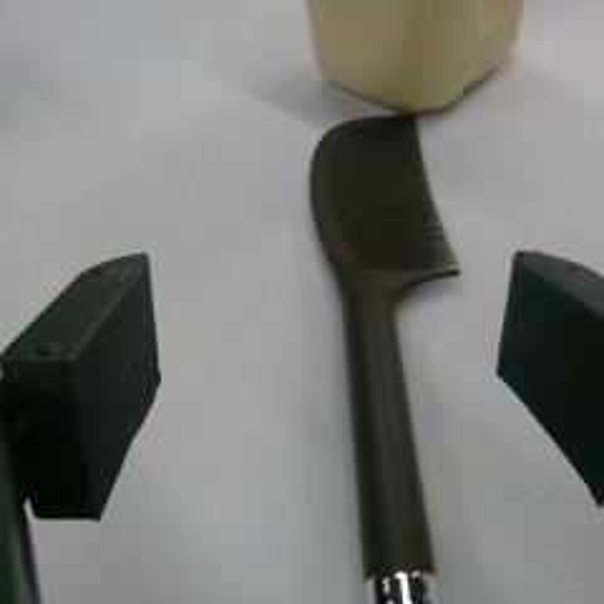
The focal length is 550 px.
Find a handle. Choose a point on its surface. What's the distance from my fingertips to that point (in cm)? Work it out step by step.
Where the fingertips would meet: at (334, 333), depth: about 11.2 cm
Handle: at (396, 547), depth: about 14.0 cm
Forward = object depth - fingertip depth = 14.0 - 11.2 = 2.8 cm
Right of the fingertips: about 1.8 cm
Down from the fingertips: about 5.7 cm
Straight-line distance = sqrt(forward^2 + right^2 + down^2) = sqrt(2.8^2 + 1.8^2 + 5.7^2) = 6.6 cm
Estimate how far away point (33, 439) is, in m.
0.072
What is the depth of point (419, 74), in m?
0.246
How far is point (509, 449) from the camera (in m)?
0.167
